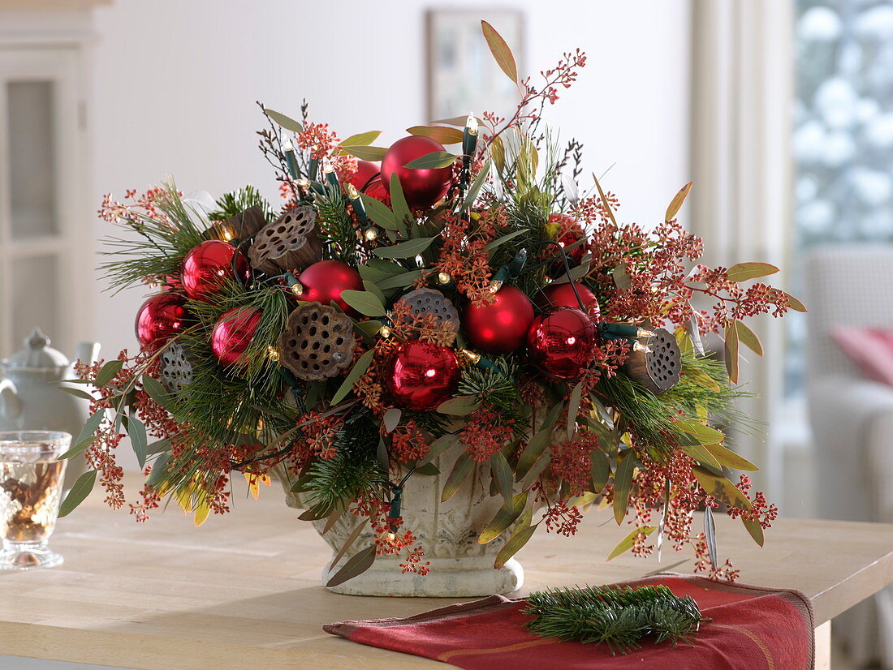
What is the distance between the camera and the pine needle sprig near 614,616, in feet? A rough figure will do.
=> 5 feet
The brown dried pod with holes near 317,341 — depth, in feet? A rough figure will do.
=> 5 feet
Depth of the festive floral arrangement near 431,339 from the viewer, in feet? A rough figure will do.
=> 5 feet
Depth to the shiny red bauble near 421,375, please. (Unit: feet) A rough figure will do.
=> 5 feet
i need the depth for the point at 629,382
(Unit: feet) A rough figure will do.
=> 5 feet
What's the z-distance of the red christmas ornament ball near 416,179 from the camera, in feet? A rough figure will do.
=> 5 feet
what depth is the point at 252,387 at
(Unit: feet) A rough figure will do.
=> 5 feet
